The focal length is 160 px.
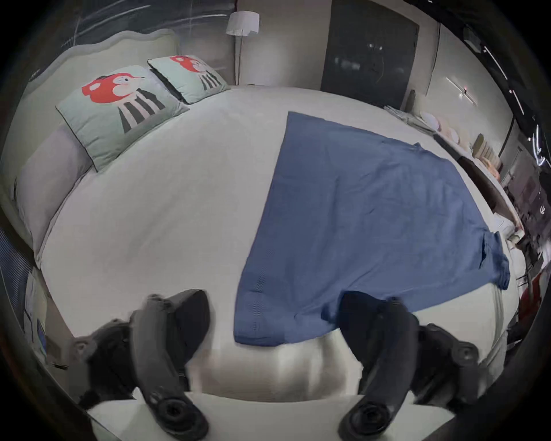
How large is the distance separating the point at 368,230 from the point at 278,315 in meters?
0.14

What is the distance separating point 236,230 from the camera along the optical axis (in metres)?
0.17

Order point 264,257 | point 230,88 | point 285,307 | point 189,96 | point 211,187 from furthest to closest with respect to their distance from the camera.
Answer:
point 230,88 > point 189,96 > point 211,187 > point 264,257 > point 285,307

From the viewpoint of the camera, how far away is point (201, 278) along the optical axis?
0.13 metres

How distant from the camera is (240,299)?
0.393 feet

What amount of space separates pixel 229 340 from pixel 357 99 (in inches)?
121.26

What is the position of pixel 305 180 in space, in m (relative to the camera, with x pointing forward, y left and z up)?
(0.223, -0.041, 0.056)

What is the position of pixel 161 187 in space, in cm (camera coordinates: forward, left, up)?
(20.7, 17.4, 4.9)

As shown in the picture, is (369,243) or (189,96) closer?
(369,243)

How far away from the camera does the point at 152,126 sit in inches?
14.27

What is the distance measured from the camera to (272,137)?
306 millimetres

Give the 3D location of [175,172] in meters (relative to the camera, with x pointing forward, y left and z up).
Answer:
(0.231, 0.167, 0.080)

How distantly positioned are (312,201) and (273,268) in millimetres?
98

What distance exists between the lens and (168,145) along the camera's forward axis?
293mm

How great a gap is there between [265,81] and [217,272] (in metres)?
2.84

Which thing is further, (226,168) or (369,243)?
(226,168)

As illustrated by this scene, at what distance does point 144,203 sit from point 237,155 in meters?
0.17

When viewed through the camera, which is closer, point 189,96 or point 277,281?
point 277,281

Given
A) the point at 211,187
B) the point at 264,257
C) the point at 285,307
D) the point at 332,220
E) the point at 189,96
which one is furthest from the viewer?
the point at 189,96

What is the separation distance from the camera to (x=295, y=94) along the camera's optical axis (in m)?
0.71

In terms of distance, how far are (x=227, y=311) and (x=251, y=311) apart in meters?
0.02

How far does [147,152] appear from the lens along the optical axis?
281 millimetres

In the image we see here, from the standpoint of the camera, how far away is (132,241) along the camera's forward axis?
0.478 feet
